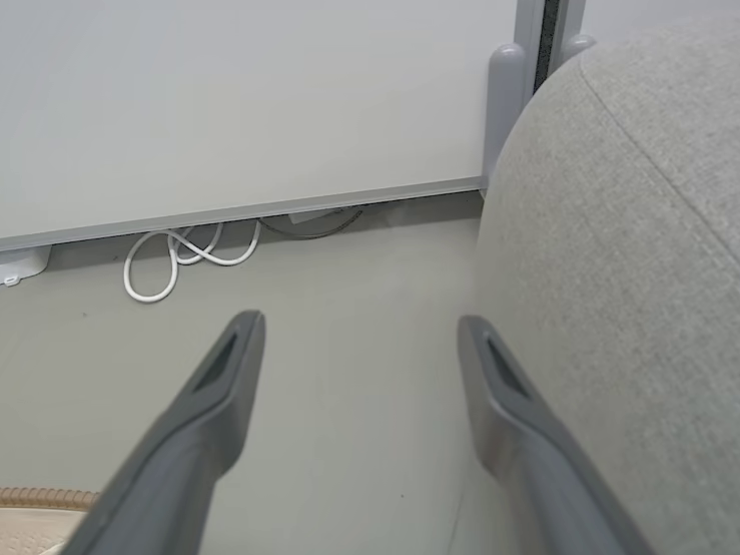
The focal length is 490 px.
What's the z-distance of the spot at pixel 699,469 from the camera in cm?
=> 12.6 cm
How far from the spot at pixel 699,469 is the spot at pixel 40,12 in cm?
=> 64.0 cm
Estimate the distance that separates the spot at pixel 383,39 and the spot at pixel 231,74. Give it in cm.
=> 17.0 cm
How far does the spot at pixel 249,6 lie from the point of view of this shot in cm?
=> 50.3 cm
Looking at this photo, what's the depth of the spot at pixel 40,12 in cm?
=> 48.8 cm
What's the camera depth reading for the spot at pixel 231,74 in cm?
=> 54.5 cm
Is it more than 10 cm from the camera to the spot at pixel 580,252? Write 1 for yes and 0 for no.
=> 1
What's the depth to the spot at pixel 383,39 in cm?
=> 53.4 cm
